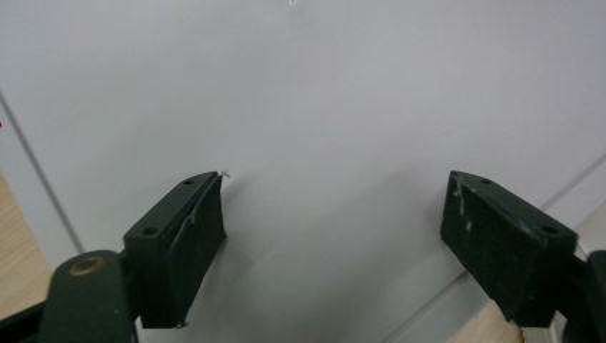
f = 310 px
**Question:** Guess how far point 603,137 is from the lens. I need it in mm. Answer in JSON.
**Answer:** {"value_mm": 127}

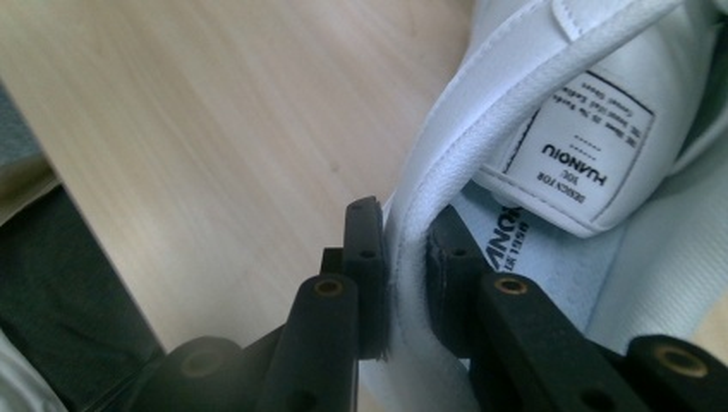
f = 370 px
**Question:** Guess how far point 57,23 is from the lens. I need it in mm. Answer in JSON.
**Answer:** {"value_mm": 255}

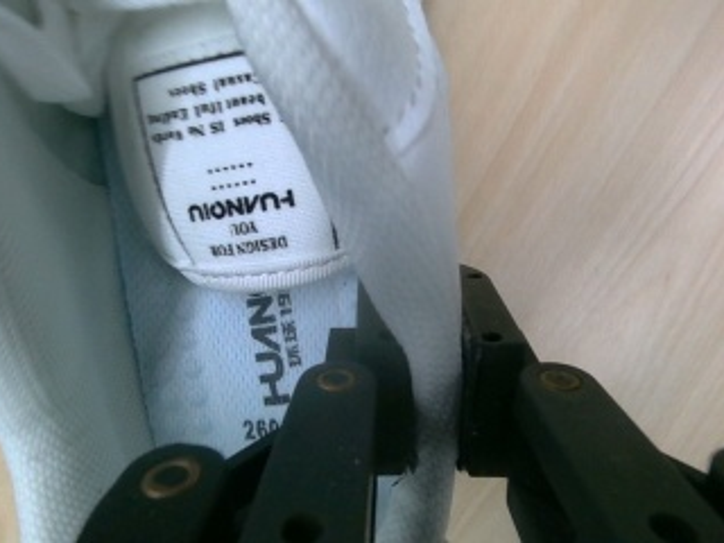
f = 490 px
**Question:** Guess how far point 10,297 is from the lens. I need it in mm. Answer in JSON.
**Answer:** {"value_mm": 92}

